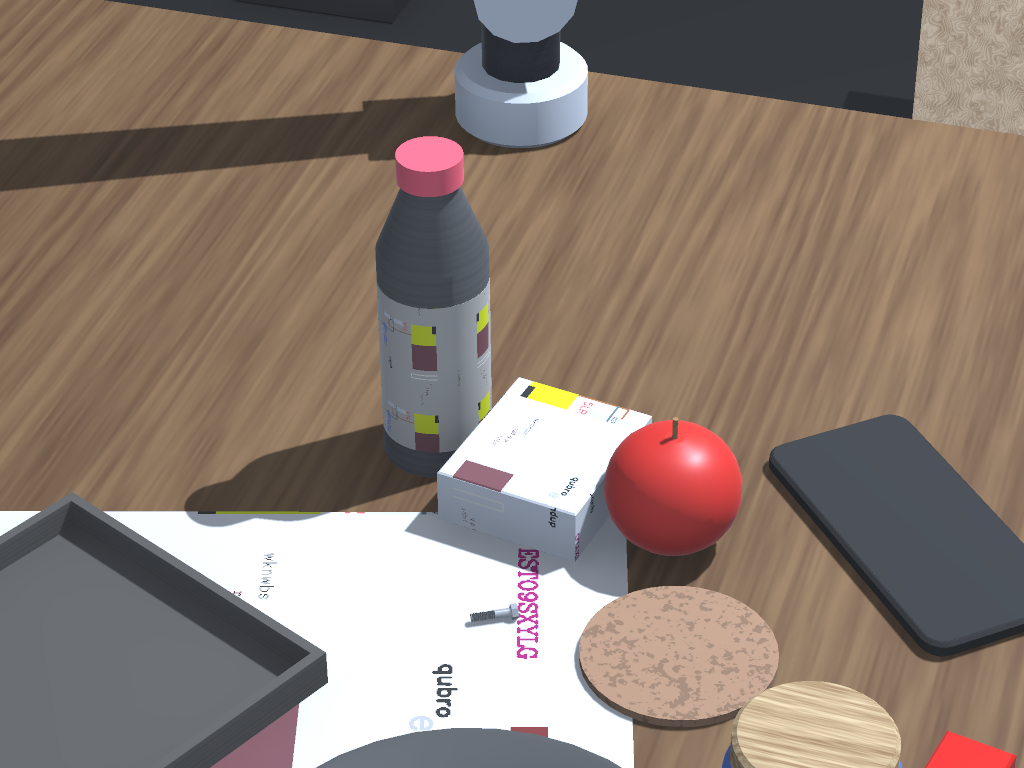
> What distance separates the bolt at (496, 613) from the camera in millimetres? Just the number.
1154
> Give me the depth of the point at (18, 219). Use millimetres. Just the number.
1422
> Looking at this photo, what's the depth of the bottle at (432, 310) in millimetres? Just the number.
1183
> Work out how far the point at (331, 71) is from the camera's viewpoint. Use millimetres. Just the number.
1549
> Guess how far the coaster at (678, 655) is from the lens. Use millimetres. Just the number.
1132
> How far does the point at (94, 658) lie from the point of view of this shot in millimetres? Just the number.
1135
